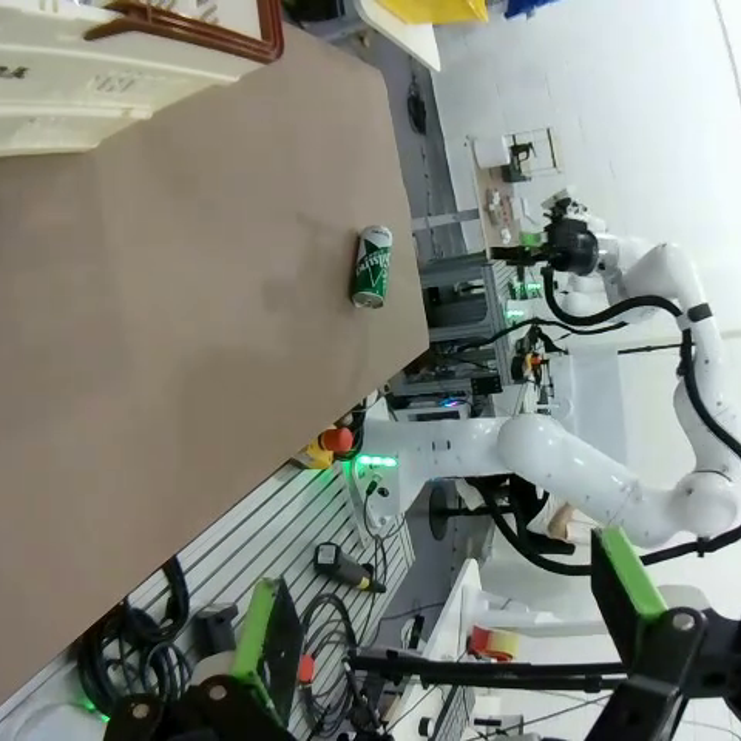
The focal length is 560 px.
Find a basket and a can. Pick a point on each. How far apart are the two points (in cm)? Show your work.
Basket: pixel (81, 62), depth ≈ 21.1 cm
Can: pixel (372, 266), depth ≈ 79.2 cm
Difference in the image plane ≈ 9.9 cm
Depth difference = 79.2 − 21.1 = 58.1 cm
Distance = √(difference in the image plane² + depth difference²) = √(9.9² + 58.1²) = 58.9 cm
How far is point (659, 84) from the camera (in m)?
3.524
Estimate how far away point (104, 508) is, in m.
0.391
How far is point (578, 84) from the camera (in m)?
3.740
